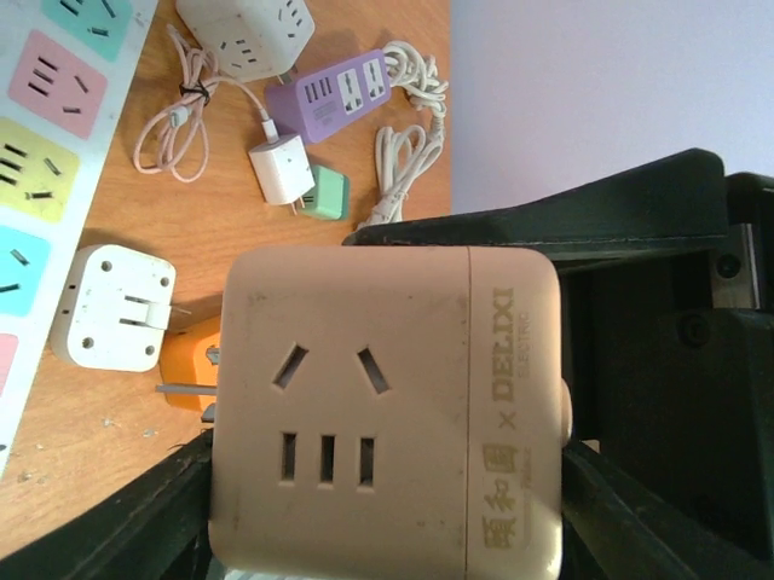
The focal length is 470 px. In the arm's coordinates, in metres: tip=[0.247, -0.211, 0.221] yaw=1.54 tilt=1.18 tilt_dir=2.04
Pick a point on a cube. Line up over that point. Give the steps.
Cube: at (387, 399)
Spot straight below the gripper: left of the image
Error right in the image ≈ -0.019 m, ignoring height (the point only appears right of the landing spot because of the viewpoint)
Error up in the image ≈ 0.016 m
Image right, in the arm's axes = (cos(yaw), sin(yaw)) = (cos(1.54), sin(1.54)) = (0.031, 1.000)
Image up, in the arm's axes = (-sin(yaw), cos(yaw)) = (-1.000, 0.031)
Move = error right × image right + error up × image up = -0.019 × (0.031, 1.000) + 0.016 × (-1.000, 0.031) = (-0.017, -0.019) m
Goal = tip + move = (0.247, -0.211) + (-0.017, -0.019) = (0.230, -0.230) m
Distance to move = √((-0.017)² + (-0.019)²) = 0.025 m
Already lined up (within 0.02 m)? 0.025 ≥ 0.02, so no
